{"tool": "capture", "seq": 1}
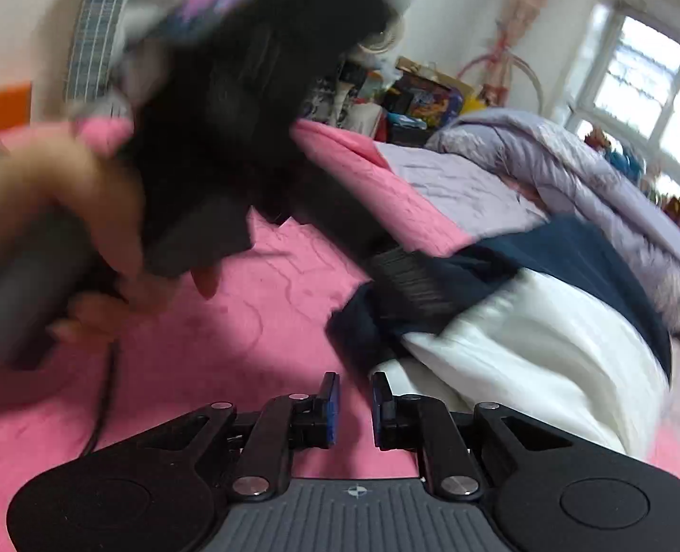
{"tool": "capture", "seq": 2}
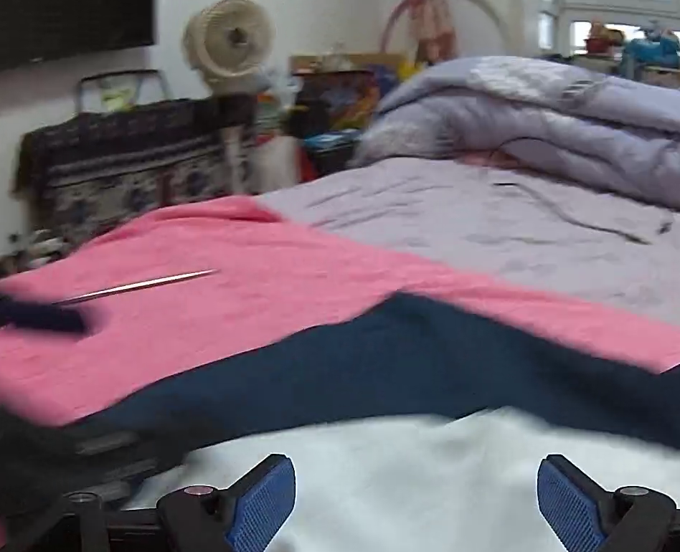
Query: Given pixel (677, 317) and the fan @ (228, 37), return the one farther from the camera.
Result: the fan @ (228, 37)
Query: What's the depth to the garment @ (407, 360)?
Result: 23.5 cm
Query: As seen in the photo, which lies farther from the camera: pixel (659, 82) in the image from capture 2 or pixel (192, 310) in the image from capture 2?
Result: pixel (659, 82) in the image from capture 2
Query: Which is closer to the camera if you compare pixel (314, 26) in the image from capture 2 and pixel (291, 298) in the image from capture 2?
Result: pixel (291, 298) in the image from capture 2
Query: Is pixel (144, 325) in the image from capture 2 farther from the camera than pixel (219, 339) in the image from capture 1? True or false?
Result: true
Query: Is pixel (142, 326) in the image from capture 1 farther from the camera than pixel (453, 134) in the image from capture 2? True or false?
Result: false
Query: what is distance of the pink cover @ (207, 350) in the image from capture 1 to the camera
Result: 17.4 cm
